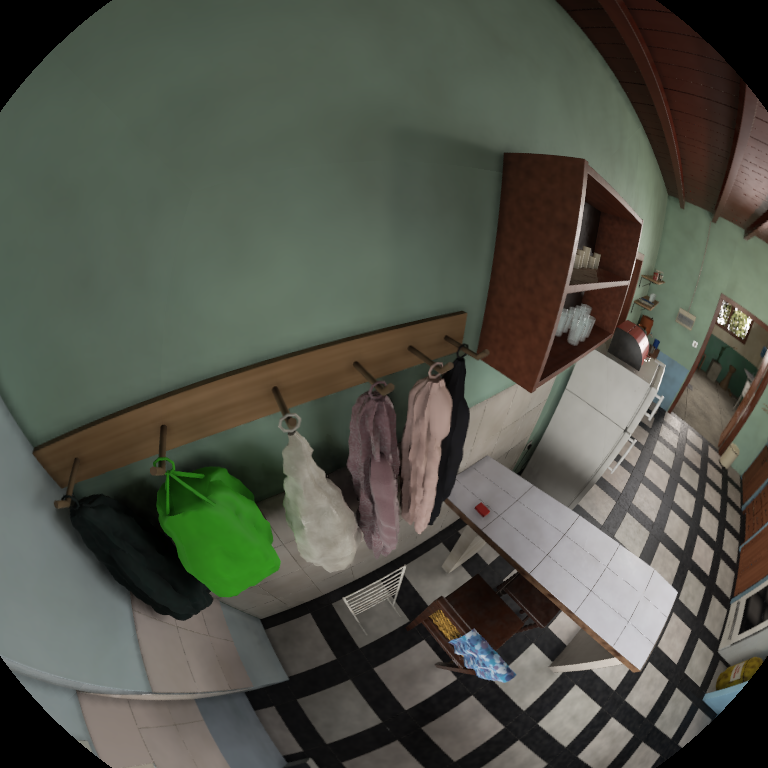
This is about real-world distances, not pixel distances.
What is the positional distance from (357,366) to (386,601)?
1.764m

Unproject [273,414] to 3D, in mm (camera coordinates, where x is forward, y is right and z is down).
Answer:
(645, -266, 73)

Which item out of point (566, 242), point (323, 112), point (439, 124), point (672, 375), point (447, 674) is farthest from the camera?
point (672, 375)

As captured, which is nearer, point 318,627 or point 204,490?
point 204,490

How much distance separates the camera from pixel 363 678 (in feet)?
3.515

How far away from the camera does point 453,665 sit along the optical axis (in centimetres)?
87.0

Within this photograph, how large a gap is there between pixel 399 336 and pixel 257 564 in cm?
67.3

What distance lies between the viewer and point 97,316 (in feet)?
1.017

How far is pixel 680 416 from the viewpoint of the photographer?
296.3 cm

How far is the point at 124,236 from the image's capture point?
0.923 ft

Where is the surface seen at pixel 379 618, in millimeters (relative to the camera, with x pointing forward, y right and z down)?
(1435, -30, 1559)

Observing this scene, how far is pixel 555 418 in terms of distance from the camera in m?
1.876

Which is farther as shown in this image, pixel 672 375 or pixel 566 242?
pixel 672 375

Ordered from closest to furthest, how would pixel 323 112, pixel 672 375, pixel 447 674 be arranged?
pixel 323 112, pixel 447 674, pixel 672 375

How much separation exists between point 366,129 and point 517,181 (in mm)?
446

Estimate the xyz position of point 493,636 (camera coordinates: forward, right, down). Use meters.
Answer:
(0.847, 0.492, 1.134)

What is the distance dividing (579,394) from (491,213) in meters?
1.538

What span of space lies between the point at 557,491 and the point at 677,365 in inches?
138.61

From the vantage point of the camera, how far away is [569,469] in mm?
1841

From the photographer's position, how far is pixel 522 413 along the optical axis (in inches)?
61.70

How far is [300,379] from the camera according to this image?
2.008 feet

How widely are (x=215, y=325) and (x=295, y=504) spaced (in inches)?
17.94

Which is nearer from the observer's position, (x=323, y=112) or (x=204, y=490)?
(x=323, y=112)
